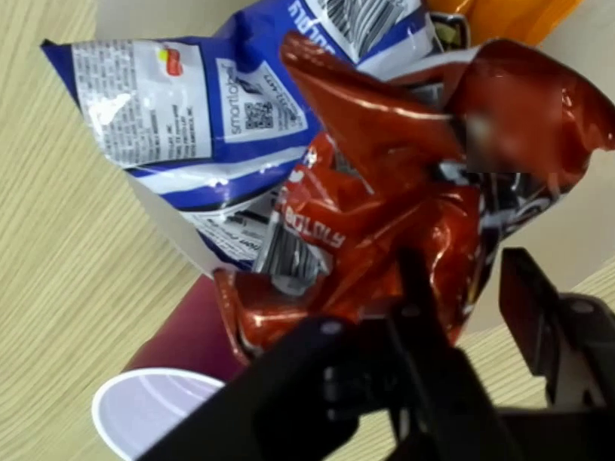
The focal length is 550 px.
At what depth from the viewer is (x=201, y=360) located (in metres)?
0.25

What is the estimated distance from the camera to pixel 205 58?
187mm

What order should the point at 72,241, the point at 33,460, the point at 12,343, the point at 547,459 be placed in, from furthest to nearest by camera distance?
1. the point at 33,460
2. the point at 12,343
3. the point at 72,241
4. the point at 547,459

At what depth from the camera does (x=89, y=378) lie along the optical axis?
0.46 m

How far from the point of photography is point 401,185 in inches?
5.96

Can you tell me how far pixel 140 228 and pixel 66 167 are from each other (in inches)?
2.13

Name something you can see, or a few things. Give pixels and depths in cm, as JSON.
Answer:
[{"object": "red bag", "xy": [367, 203], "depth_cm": 15.4}, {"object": "blue bag", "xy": [261, 105], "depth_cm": 19.7}, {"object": "orange bag", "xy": [518, 3], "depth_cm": 18.1}]

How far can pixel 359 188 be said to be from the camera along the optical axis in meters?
0.15

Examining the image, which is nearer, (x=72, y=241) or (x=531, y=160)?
(x=531, y=160)

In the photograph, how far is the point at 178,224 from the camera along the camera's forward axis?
23.3cm

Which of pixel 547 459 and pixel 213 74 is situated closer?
pixel 547 459

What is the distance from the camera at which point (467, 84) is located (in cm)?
14.3

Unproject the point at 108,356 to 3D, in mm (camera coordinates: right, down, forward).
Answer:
(-149, 95, 434)

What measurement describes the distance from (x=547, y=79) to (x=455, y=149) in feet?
0.10

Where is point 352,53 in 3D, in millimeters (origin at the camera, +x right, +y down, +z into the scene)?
(14, -56, 172)

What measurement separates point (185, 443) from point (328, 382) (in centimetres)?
3.3

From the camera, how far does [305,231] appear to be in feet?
0.53

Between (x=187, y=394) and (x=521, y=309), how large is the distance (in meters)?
0.22
